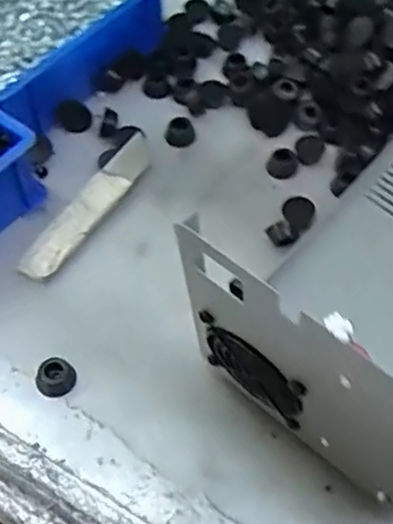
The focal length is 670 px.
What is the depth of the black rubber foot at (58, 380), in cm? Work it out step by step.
Endpoints: (35, 377), (77, 377)
True size ≈ 2.7 cm
Size in the image = 77 − 35 = 42 px
Distance from the camera = focal length × true size / size in the image = 670 × 2.7 / 42 = 43.1 cm
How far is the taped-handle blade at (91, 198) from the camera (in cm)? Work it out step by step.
Endpoints: (146, 144), (26, 277)
True size ≈ 13.2 cm
Size in the image = √((146 − 26)² + (277 − 144)²) = 179 px
Distance from the camera = focal length × true size / size in the image = 670 × 13.2 / 179 = 49.4 cm
